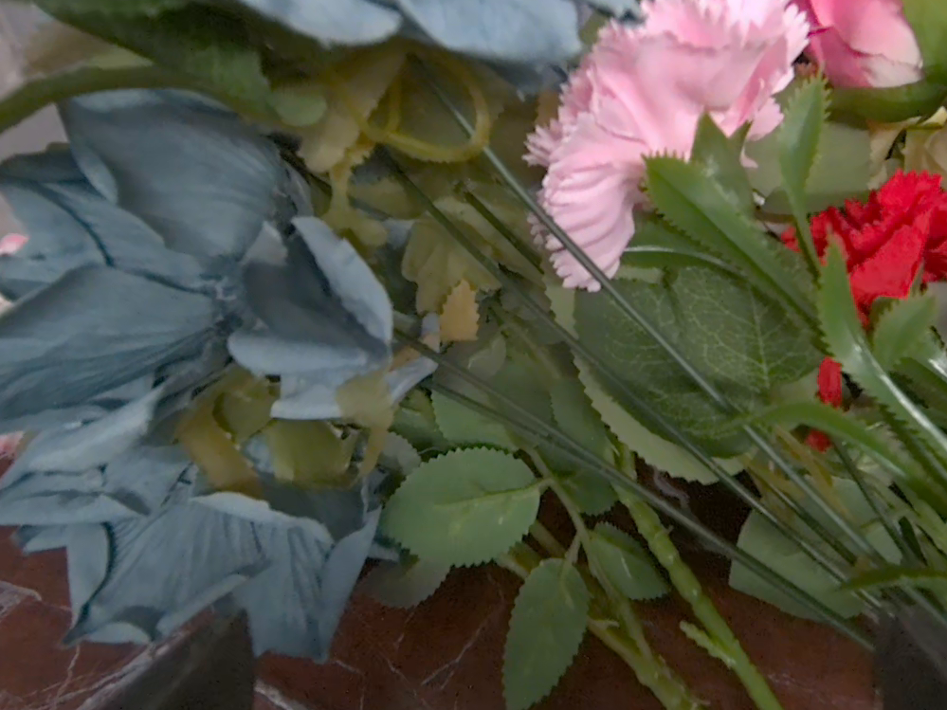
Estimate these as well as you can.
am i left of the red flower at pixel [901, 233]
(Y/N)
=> Y
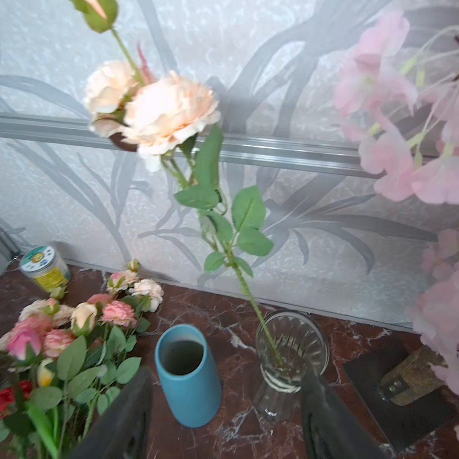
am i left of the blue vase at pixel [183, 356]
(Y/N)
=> N
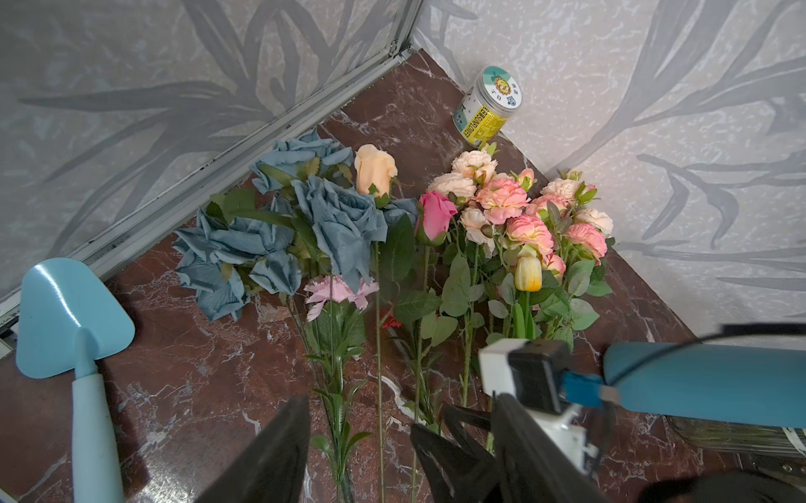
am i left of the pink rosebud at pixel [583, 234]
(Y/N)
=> Y
